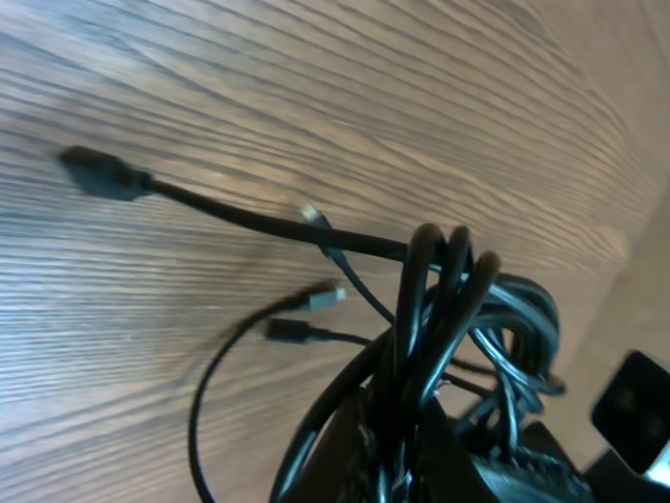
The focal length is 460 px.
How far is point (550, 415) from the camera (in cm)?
89.6
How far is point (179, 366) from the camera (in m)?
0.251
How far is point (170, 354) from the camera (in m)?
0.244
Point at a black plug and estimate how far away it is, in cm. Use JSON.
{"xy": [109, 180], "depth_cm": 18.5}
